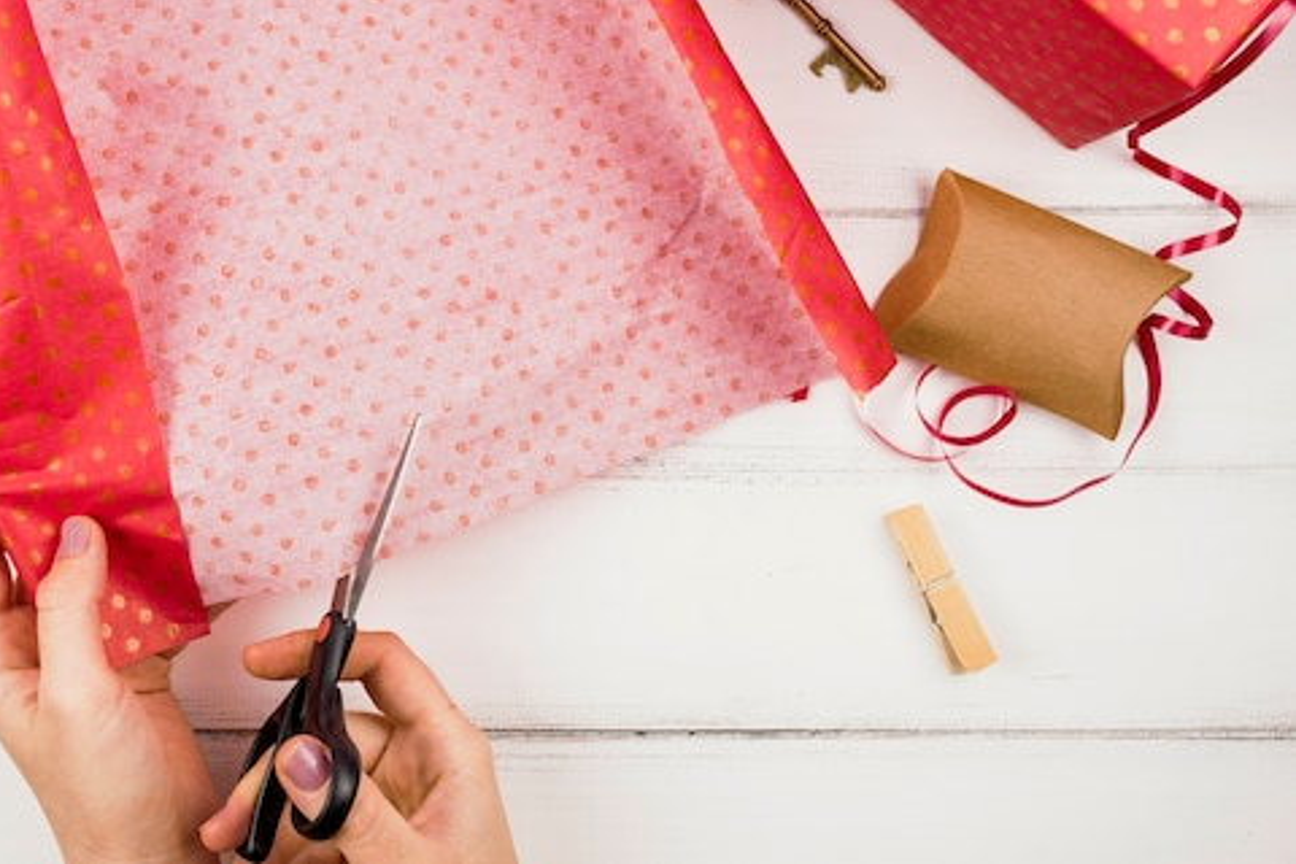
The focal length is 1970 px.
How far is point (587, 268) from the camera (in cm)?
81.7
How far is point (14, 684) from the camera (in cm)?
75.2
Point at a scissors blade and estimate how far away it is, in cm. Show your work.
Pixel: (376, 530)
Endpoints: (346, 619), (419, 417)
Size in the image = sqrt((419 - 346)**2 + (619 - 417)**2) = 215 px
True size ~ 8.2 cm
Distance from the camera = focal length * true size / size in the image = 1970 * 8.2 / 215 = 75.1 cm
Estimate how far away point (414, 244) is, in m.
0.813
